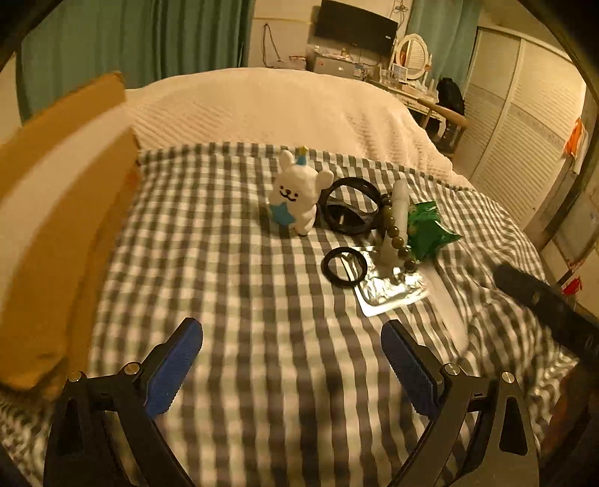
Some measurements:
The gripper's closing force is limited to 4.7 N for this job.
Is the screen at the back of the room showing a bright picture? No, the screen is dark.
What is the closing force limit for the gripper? The closing force limit is 4.7 N.
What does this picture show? A gripper's view of a bed with a checked cloth, on which sit a small white toy, black rings, a beaded loop and shiny packets, with a cardboard box at the left.
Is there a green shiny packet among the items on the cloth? Yes, a shiny green packet is lying among the items.
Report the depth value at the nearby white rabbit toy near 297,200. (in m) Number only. 0.198
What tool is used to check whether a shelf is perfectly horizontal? A spirit level
